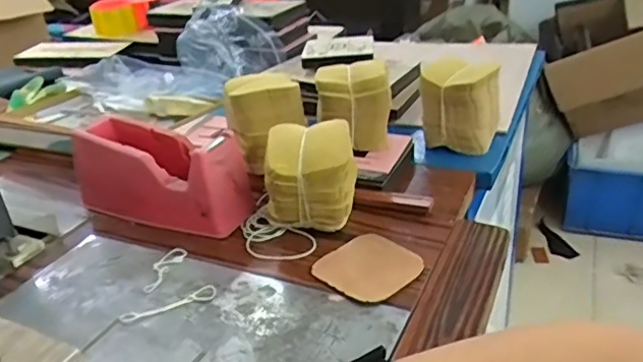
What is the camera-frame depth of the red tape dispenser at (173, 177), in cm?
62.0
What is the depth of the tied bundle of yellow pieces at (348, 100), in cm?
66.8
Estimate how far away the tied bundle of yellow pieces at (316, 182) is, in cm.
56.5
